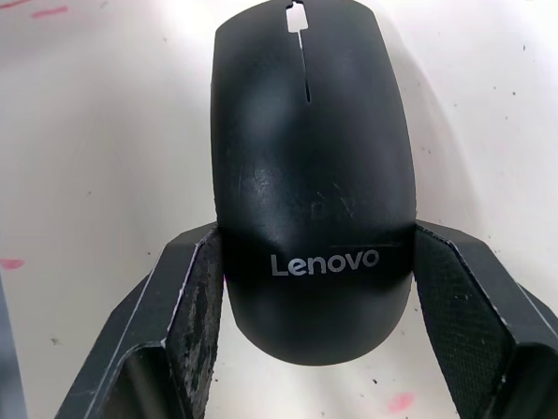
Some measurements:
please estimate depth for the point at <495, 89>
5.6 inches or so.
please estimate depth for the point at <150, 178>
5.6 inches or so.
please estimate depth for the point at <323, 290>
3.3 inches or so.
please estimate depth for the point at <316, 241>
3.3 inches or so.
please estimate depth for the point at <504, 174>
5.3 inches or so.
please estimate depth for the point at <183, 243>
3.0 inches or so.
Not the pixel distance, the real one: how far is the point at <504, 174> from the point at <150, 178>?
About 5.3 inches, straight-line.
